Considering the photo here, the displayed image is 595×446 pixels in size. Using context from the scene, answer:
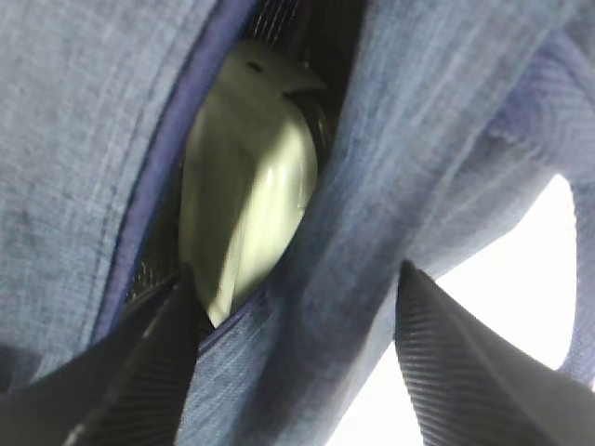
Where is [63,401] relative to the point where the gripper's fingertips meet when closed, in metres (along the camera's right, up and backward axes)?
(-0.033, -0.003, 0.054)

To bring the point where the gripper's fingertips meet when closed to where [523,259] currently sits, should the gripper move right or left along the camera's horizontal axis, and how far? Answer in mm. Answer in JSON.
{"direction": "right", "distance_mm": 119}

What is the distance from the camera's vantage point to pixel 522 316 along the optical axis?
24.8 cm

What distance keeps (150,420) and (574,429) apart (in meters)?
0.07

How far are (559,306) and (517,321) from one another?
0.02 meters

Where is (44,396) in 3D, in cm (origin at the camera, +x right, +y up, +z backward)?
(-3.8, -2.8, -6.9)

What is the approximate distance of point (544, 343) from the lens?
245mm

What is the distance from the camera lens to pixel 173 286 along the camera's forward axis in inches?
4.26

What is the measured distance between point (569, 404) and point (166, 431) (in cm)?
7.6

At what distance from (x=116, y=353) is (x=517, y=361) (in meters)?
0.07

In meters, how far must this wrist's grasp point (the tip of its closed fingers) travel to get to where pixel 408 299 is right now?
0.03

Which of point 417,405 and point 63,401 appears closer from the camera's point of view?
point 63,401

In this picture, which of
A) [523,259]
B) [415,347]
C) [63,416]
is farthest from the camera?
[523,259]

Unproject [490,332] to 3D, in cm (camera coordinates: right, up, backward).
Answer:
(3.6, -2.4, -8.8)

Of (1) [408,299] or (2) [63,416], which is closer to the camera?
(2) [63,416]

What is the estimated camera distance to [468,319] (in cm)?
9.2

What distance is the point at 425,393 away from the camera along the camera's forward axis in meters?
0.10

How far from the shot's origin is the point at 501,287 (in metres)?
0.25

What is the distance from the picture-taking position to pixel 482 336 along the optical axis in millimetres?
85

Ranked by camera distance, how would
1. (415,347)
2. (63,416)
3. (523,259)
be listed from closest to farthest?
1. (63,416)
2. (415,347)
3. (523,259)

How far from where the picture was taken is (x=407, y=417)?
28.3cm

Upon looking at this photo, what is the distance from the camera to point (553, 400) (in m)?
0.07

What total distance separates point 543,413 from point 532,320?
0.21 meters

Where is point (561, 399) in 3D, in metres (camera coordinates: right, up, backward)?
(0.037, -0.028, -0.066)

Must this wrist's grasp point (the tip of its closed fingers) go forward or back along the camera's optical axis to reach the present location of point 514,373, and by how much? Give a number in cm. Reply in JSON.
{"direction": "back", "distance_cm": 4.8}

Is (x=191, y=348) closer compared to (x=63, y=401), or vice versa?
(x=63, y=401)

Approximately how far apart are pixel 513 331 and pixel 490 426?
208 mm
